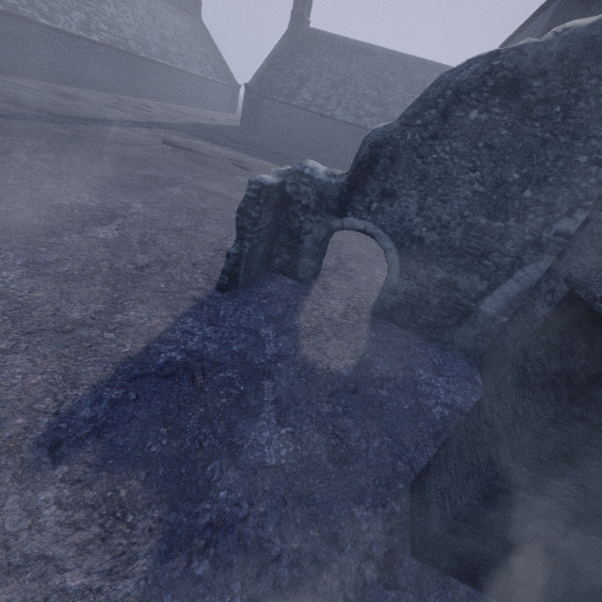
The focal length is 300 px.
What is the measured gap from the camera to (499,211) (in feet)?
13.3

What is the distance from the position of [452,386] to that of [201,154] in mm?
13063

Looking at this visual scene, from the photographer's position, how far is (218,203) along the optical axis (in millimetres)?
8172

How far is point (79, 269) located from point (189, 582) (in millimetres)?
4044

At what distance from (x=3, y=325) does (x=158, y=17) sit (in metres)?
38.1

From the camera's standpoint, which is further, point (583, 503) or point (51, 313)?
point (51, 313)

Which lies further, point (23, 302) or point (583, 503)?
point (23, 302)

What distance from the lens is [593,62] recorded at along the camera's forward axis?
10.5ft

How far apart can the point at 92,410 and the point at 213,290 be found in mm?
2378

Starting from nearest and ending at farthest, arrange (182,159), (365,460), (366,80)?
1. (365,460)
2. (182,159)
3. (366,80)

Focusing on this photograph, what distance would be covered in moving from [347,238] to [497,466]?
7352 mm

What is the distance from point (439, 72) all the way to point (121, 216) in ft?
103

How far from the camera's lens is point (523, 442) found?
165 centimetres

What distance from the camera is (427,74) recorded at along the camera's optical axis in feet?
85.7

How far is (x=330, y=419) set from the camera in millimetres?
3260

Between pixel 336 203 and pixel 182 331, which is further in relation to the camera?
pixel 336 203

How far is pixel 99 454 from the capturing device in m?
2.39

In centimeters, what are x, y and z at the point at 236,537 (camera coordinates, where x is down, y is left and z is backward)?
(171, 47, -218)

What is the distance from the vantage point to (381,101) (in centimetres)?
2512

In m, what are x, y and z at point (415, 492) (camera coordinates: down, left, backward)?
(1.72, -1.02, -2.70)

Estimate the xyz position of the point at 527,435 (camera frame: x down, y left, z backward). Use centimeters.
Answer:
(73, -123, -164)

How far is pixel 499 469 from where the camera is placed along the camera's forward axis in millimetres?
1755

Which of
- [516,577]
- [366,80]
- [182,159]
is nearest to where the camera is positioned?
[516,577]
